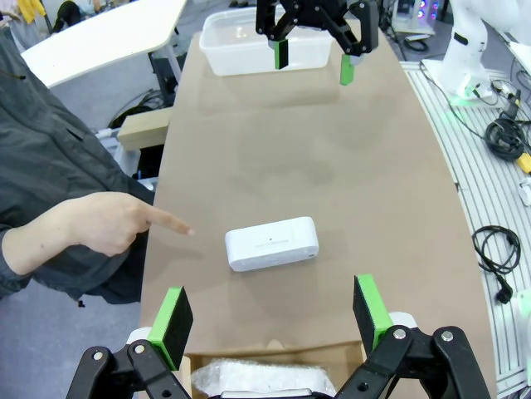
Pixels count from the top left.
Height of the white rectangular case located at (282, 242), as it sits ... 7.1 centimeters.
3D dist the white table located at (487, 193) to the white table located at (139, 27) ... 130.6 centimeters.
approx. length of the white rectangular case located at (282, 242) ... 13.0 centimeters.
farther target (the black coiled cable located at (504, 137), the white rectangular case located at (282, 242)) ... The black coiled cable.
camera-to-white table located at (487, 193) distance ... 64.8 centimeters.
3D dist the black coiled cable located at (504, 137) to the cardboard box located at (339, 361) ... 80.0 centimeters.
